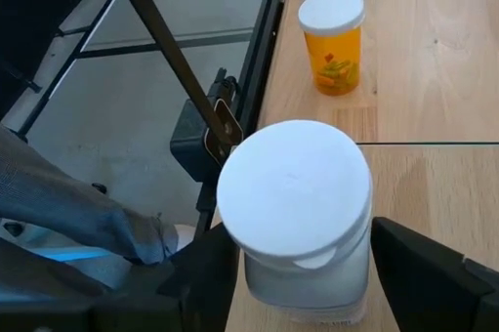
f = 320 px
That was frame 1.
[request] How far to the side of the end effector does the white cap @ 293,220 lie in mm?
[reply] left by 8 mm
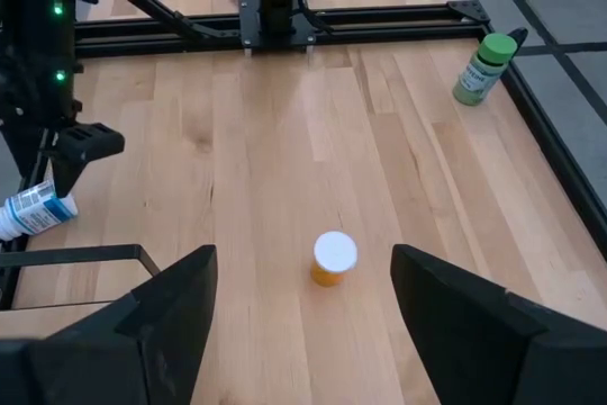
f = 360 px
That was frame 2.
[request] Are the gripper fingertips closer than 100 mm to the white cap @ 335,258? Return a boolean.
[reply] false
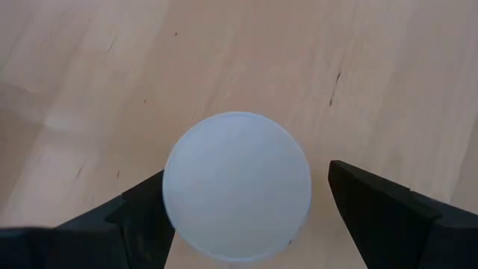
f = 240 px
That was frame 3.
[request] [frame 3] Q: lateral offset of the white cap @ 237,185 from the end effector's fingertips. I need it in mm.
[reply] left by 11 mm
